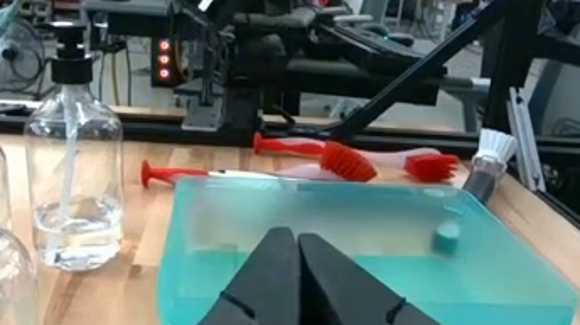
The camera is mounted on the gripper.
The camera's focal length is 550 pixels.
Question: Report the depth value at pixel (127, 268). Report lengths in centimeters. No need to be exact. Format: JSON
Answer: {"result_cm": 36}

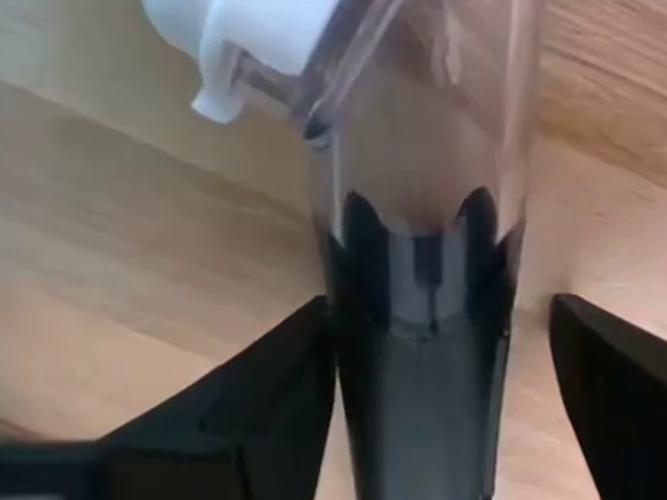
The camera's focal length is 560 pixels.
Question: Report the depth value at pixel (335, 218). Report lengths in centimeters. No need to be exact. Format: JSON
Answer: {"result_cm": 9}

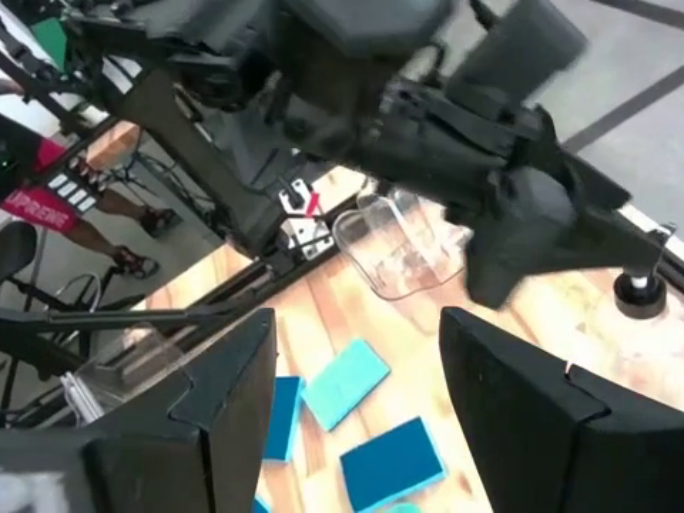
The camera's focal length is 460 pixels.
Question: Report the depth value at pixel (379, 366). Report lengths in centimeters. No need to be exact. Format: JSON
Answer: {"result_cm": 56}

